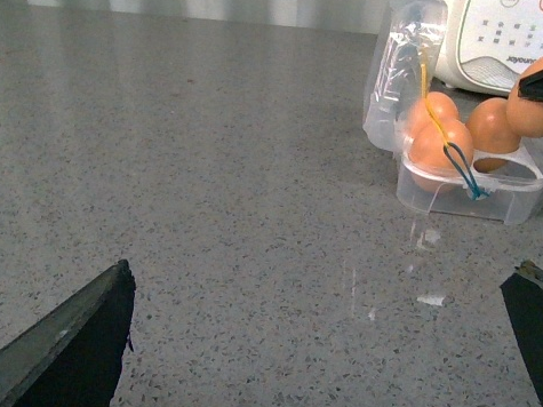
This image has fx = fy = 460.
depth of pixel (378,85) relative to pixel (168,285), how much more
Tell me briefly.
The depth of pixel (378,85) exceeds that of pixel (168,285) by 0.052 m.

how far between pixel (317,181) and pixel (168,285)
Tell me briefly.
distance from pixel (317,181) to pixel (168,285) is roughly 0.150 m

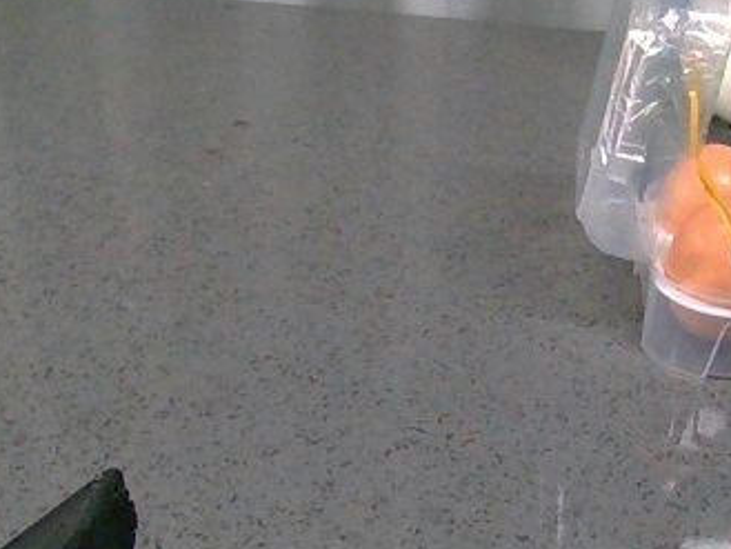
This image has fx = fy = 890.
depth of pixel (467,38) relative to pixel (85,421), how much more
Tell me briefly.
The depth of pixel (467,38) exceeds that of pixel (85,421) by 0.427 m.

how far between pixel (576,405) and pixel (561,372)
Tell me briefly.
distance from pixel (576,405) to pixel (561,372) is roughly 0.020 m

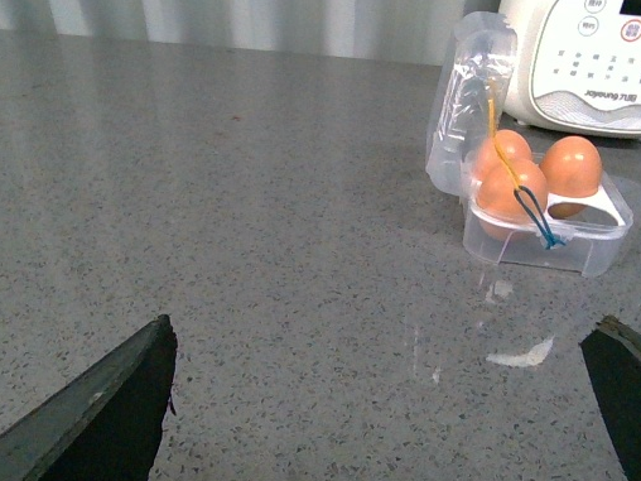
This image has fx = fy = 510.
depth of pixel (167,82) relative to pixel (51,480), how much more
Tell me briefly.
The depth of pixel (167,82) exceeds that of pixel (51,480) by 0.567 m.

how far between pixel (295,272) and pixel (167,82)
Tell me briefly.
distance from pixel (295,272) to pixel (167,82) is roughly 0.421 m

